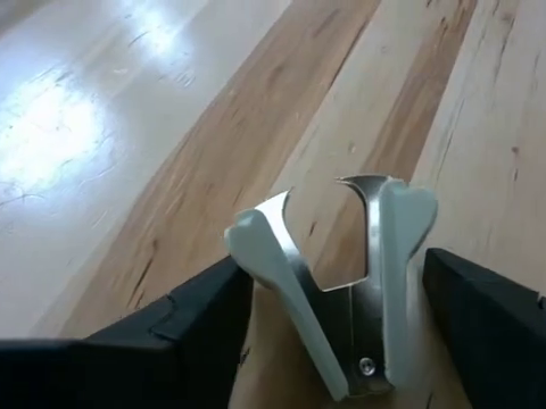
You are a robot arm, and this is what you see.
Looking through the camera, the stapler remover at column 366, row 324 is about 3 inches away.
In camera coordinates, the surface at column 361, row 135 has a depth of 5 inches.
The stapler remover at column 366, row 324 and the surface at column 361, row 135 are 3 inches apart.
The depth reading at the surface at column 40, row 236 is 5 inches.
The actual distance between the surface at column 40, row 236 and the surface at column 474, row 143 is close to 6 inches.
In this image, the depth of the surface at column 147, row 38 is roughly 7 inches.
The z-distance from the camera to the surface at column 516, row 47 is 6 inches.
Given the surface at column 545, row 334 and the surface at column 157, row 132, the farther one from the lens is the surface at column 157, row 132.
